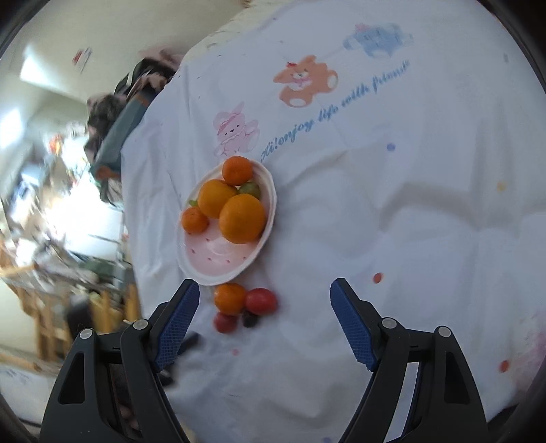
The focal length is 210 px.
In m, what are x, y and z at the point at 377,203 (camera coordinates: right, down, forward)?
(0.110, -0.023, 0.183)

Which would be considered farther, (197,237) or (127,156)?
(127,156)

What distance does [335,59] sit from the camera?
0.824 feet

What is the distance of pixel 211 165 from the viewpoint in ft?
1.253

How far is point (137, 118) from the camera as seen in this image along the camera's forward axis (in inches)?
24.54

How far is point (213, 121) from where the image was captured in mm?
419

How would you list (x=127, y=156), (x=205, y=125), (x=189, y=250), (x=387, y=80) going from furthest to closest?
(x=127, y=156) > (x=205, y=125) > (x=189, y=250) > (x=387, y=80)

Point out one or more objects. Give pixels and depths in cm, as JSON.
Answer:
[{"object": "green fruit", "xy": [250, 188], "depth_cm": 28.2}]

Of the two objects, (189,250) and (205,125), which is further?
(205,125)

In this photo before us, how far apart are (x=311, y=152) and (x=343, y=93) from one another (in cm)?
10.5

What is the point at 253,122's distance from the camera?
13.31 inches

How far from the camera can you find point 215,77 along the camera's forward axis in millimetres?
477

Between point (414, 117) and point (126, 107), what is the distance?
3.054ft

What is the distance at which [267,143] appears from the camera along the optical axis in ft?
0.986

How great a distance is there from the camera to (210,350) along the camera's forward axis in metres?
0.256

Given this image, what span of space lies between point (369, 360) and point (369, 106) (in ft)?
0.860

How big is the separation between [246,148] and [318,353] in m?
0.313

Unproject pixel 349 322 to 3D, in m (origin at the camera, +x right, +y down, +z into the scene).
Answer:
(0.040, 0.044, 0.085)
